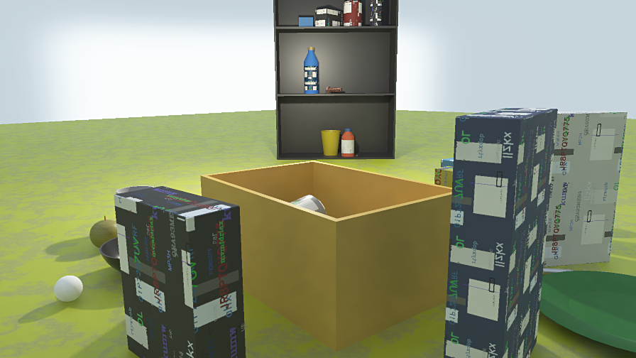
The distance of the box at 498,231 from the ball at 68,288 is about 0.629 metres.
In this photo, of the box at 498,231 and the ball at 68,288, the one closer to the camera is the box.
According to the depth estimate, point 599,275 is 0.783 metres from the camera.
